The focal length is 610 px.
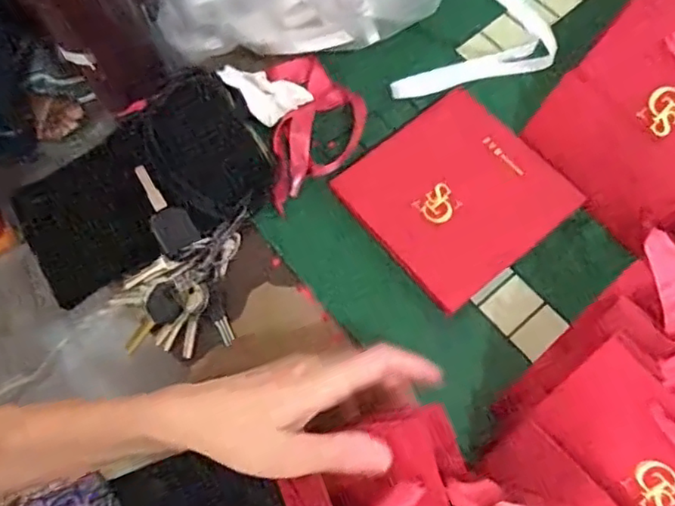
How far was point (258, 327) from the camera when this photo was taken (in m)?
0.46

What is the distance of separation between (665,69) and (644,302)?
0.586 feet

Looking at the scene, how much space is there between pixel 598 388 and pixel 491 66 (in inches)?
11.50

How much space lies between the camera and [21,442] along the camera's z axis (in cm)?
36.6

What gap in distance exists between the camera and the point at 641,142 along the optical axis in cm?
43.2

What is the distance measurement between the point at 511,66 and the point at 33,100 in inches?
34.63

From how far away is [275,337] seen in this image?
0.46m

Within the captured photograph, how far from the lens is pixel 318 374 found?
359mm

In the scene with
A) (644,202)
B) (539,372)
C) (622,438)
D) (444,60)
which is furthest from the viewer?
(444,60)

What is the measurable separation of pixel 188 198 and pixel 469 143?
22.3cm

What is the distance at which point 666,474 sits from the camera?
0.32 m

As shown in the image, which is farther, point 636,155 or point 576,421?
point 636,155

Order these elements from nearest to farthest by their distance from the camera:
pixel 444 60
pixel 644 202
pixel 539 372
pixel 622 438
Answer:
pixel 622 438 → pixel 539 372 → pixel 644 202 → pixel 444 60

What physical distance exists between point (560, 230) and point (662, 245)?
10.0 cm

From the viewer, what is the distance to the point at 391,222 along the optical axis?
0.46 meters

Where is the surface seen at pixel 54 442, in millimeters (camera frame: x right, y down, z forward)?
(-165, 111, 365)

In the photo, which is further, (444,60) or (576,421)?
(444,60)

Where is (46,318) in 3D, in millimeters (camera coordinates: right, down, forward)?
(-462, 104, 994)

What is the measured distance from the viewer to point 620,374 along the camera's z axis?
12.90 inches

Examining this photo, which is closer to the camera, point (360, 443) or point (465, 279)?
point (360, 443)

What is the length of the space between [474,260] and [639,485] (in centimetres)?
18.2

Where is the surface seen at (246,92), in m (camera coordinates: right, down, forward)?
(-0.074, -0.130, 0.496)

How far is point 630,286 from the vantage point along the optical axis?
356mm
